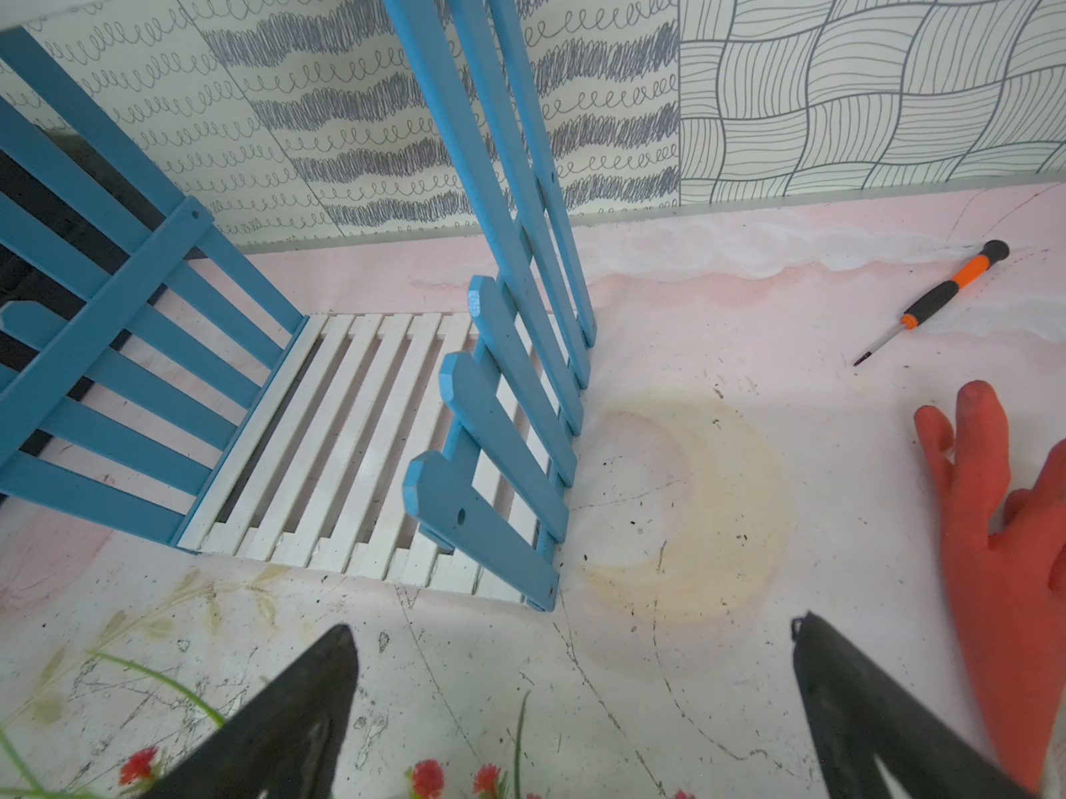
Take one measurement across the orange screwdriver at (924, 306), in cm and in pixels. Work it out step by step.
Physical size ≈ 13.8 cm
Opposite edges: (853, 363), (1004, 243)
Size in the image = √((1004 - 853)² + (363 - 243)²) = 193 px
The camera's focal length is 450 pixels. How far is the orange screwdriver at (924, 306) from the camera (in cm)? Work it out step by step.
Distance from the camera = focal length · physical size / size in the image = 450 · 13.8 / 193 = 32.2 cm
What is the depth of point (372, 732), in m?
0.256
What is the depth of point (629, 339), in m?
0.364
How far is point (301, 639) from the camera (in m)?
0.292
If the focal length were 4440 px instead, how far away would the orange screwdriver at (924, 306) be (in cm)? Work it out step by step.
Distance from the camera = focal length · physical size / size in the image = 4440 · 13.8 / 193 = 317.5 cm
